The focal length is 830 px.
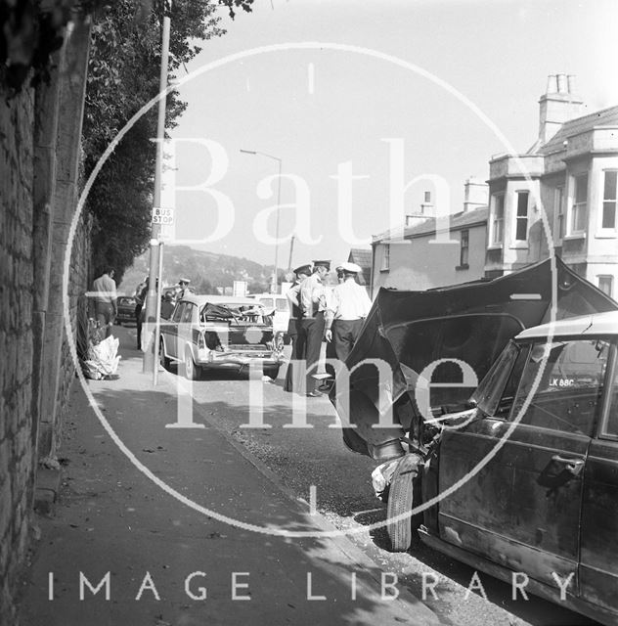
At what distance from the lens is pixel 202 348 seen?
1564 cm

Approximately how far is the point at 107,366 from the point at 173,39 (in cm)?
814

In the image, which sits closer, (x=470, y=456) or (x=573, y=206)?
(x=470, y=456)

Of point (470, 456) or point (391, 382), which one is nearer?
point (470, 456)

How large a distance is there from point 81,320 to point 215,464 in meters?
6.75

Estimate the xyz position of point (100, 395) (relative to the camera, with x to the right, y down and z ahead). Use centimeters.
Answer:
(-309, 122, 1231)

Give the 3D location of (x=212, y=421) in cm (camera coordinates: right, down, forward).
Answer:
(-124, 139, 1072)

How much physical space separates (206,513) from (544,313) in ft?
10.1

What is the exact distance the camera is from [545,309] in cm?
655

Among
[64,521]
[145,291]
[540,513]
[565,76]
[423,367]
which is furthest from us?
[565,76]

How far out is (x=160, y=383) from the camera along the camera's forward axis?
14.4 metres

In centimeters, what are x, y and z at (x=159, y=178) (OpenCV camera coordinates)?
(-297, -267, 1655)

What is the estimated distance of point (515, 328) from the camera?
6789 mm

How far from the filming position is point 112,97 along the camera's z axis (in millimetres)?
12812

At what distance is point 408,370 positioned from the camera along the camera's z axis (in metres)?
6.82

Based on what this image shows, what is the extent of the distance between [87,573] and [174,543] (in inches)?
33.3

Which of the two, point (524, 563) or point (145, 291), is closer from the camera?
point (524, 563)

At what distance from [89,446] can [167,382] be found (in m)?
6.11

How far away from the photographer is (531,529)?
4668 mm

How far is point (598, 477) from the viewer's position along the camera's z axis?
4.24 meters

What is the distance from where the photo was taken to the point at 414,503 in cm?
596

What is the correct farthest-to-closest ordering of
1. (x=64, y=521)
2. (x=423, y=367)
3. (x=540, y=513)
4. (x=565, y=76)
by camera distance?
(x=565, y=76), (x=423, y=367), (x=64, y=521), (x=540, y=513)

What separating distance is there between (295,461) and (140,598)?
4.34m
